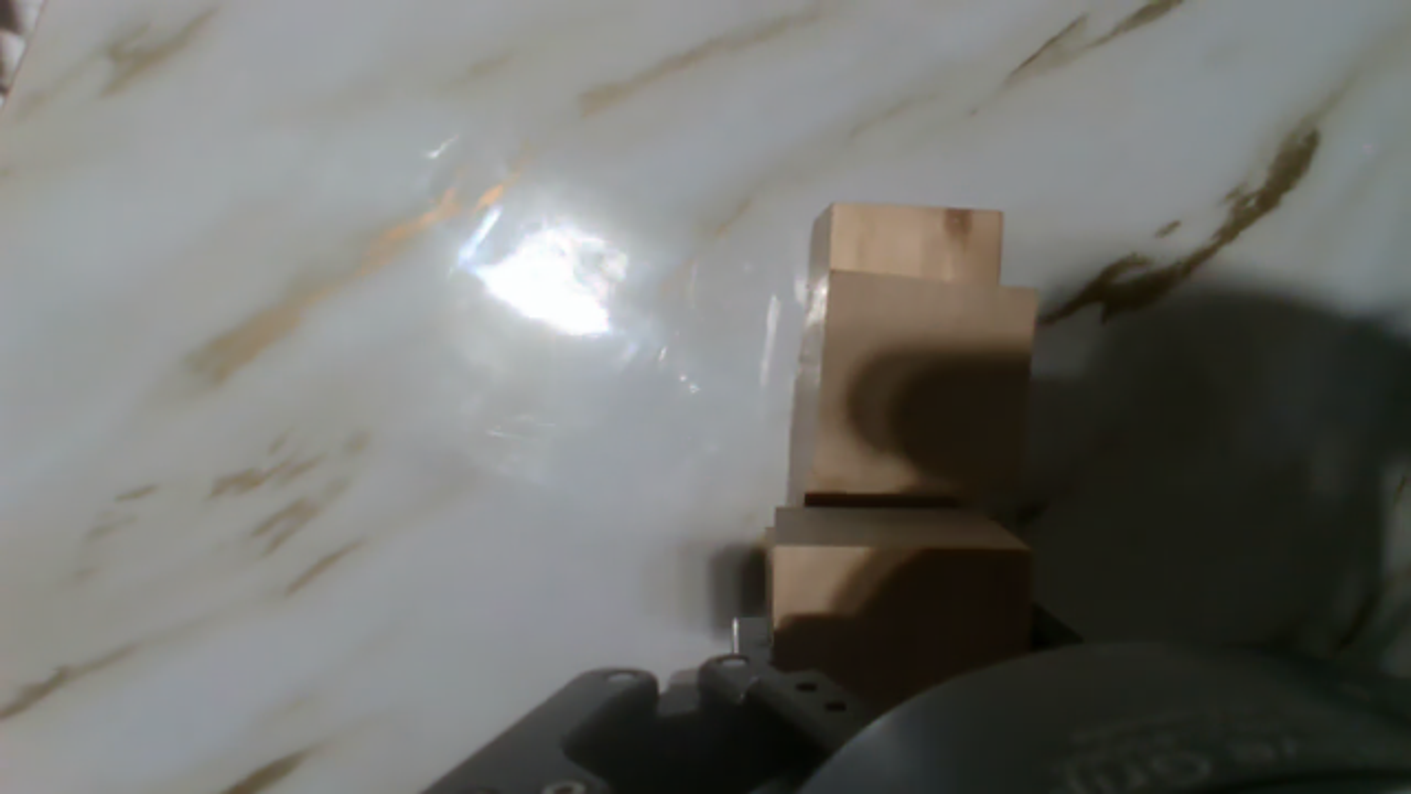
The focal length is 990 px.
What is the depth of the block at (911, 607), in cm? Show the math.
True size ≈ 4.5 cm
Endpoints: (770, 607), (1030, 607)
Size in the image = 1030 − 770 = 260 px
Distance = focal length × true size ÷ size in the image = 990 × 4.5 ÷ 260 = 17.1 cm
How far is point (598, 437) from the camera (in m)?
0.329
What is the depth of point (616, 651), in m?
0.334
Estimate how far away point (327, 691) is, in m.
0.332
